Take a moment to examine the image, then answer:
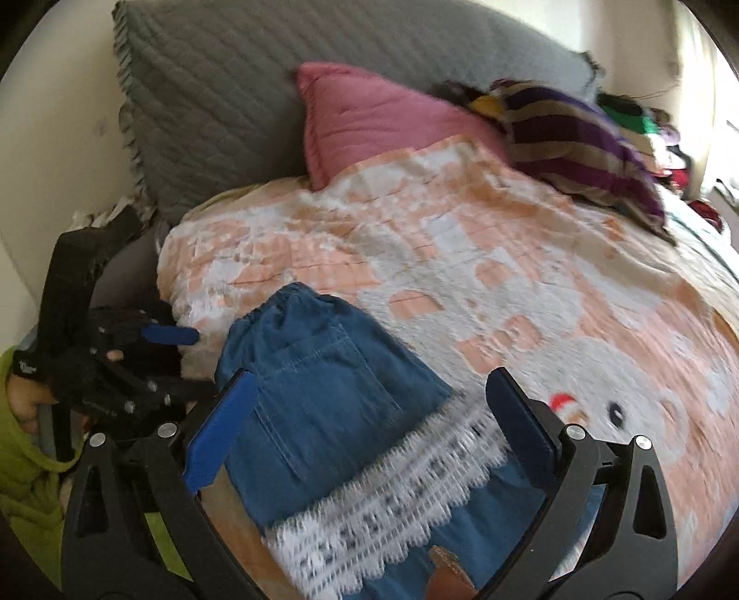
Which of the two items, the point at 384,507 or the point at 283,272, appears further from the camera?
the point at 283,272

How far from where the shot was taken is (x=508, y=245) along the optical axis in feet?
1.313

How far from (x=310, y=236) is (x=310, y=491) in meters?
0.340

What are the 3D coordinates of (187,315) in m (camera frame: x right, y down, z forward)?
(-0.209, 0.024, 0.279)

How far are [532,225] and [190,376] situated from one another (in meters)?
0.555

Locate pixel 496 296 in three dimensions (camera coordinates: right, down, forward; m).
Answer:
(0.156, 0.003, 0.326)

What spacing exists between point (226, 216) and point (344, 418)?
400mm

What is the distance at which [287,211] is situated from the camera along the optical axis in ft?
1.519

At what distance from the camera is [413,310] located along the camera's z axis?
316 millimetres

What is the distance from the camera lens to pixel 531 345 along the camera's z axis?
27.1 centimetres

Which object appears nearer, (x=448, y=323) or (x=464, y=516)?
(x=464, y=516)

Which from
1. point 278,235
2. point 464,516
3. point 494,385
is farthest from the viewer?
point 278,235

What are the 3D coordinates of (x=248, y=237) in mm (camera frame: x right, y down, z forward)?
(-182, -86, 396)

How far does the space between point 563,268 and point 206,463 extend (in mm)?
465

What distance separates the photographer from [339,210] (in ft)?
1.490

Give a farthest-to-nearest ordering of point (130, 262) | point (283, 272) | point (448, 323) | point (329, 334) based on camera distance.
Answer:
point (130, 262) → point (283, 272) → point (448, 323) → point (329, 334)

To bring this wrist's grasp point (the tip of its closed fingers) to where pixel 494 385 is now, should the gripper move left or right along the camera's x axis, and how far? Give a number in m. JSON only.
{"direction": "right", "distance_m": 0.049}

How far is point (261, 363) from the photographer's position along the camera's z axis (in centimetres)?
20.9

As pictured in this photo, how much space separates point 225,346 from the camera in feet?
0.687

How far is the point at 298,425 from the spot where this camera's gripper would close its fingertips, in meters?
0.109

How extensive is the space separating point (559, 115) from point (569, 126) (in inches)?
1.29

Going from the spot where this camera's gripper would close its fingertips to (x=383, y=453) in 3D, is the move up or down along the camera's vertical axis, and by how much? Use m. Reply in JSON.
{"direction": "down", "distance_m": 0.082}

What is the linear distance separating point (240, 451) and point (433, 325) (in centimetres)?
22.4

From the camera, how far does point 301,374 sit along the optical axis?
0.720 feet

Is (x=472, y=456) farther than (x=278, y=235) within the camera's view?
No

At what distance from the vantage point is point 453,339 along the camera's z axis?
0.283 meters

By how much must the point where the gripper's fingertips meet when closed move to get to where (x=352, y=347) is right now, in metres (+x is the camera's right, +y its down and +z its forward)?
(-0.016, 0.010, 0.118)
